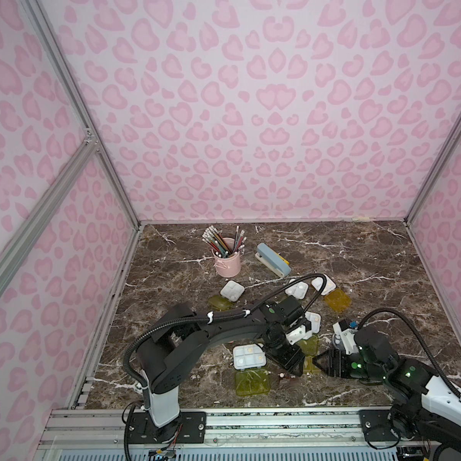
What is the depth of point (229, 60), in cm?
81.8
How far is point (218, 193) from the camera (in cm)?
116.6
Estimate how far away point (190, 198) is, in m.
1.187
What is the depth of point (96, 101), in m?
0.888
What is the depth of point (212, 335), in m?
0.498
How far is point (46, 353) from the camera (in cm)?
76.8
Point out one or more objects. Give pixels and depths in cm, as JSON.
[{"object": "coloured pencils bundle", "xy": [223, 248], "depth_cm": 102.1}, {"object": "aluminium front rail", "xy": [318, 435], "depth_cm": 73.9}, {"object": "pink pencil cup", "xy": [228, 261], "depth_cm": 98.8}, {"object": "blue grey stapler", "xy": [270, 257], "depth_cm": 105.2}]
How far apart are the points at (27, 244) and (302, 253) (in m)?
0.844
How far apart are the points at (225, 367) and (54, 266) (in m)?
0.563
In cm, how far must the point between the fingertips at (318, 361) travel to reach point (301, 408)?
13.2
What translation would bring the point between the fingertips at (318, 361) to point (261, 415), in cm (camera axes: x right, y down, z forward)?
-16.1, 13.5, -2.5
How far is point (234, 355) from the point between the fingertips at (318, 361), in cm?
25.0
